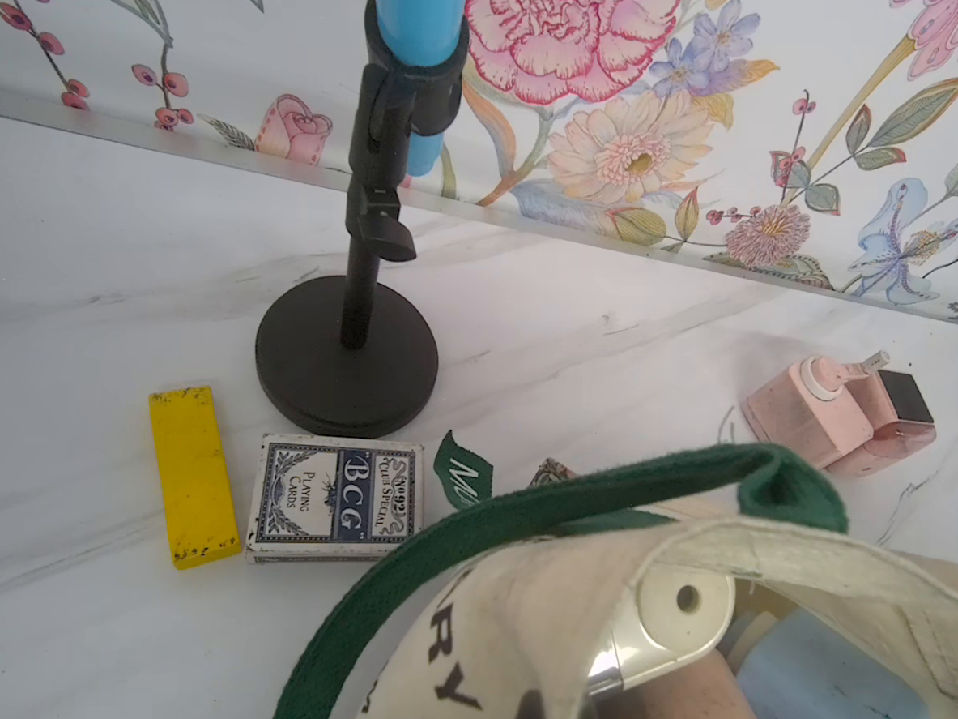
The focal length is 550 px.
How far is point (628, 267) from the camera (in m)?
0.499
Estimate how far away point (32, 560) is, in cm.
25.7
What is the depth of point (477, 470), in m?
0.359
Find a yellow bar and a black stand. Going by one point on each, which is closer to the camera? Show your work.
Yellow bar: at (191, 462), depth ≈ 28.9 cm
Black stand: at (348, 378), depth ≈ 33.7 cm
Compare the depths: 28.9 < 33.7
Closer to the camera: yellow bar
